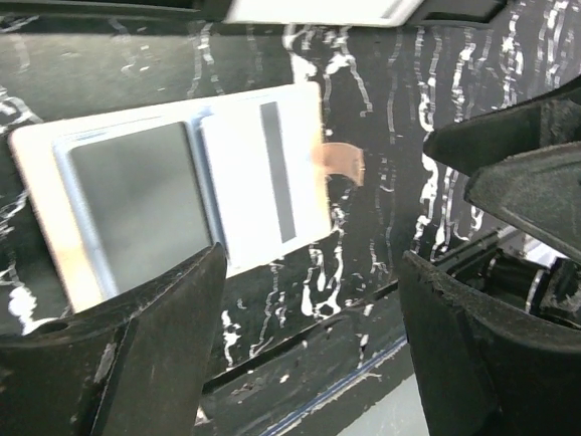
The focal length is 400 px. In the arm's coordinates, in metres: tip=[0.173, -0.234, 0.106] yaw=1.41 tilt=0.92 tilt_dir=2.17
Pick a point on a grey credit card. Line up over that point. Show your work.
Grey credit card: pixel (136, 210)
Going straight down, the gripper lands at: (205, 211)
Gap right in the picture ≈ -0.036 m
Gap up in the picture ≈ 0.007 m
Picture right, in the arm's axes = (cos(yaw), sin(yaw)) = (cos(1.41), sin(1.41)) = (0.160, 0.987)
Picture up, in the arm's axes = (-sin(yaw), cos(yaw)) = (-0.987, 0.160)
Move = gap right · picture right + gap up · picture up = -0.036 · (0.160, 0.987) + 0.007 · (-0.987, 0.160) = (-0.013, -0.034) m
Goal = tip + move = (0.173, -0.234) + (-0.013, -0.034) = (0.160, -0.268) m
Distance to move = √((-0.013)² + (-0.034)²) = 0.036 m
Lined up to begin with (within 0.02 m)? 0.036 ≥ 0.02, so no
